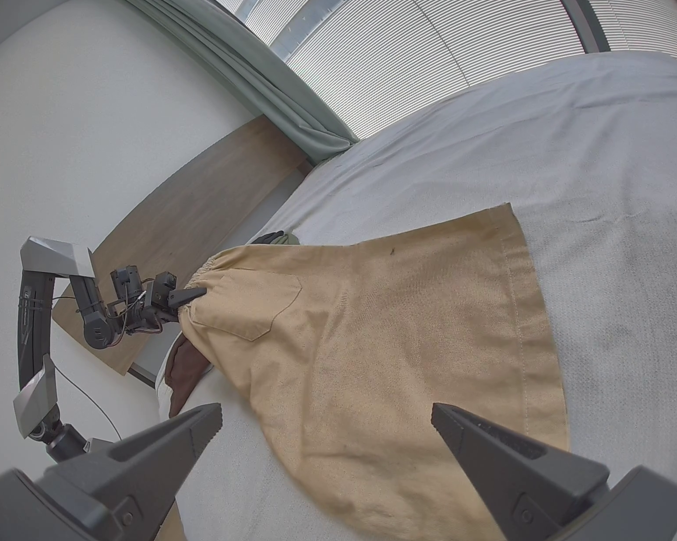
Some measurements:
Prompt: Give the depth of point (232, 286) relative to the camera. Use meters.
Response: Looking through the camera, point (232, 286) is about 0.322 m away.

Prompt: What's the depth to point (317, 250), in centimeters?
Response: The camera is separated from point (317, 250) by 31.9 cm.

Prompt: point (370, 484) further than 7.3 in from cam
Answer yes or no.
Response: No

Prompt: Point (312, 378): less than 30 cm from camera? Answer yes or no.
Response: Yes

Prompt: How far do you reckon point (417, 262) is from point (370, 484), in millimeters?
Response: The distance separating point (417, 262) and point (370, 484) is roughly 199 mm.

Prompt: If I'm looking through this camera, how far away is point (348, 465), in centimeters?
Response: Point (348, 465) appears at a camera distance of 13.0 cm.

